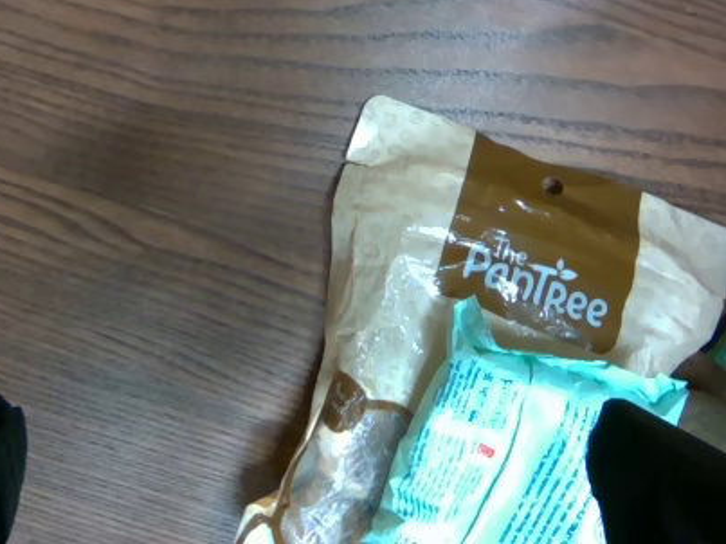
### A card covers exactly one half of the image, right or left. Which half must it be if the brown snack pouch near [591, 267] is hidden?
right

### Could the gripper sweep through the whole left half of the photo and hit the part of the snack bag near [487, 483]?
no

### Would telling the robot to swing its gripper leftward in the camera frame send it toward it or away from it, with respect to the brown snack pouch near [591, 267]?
away from it

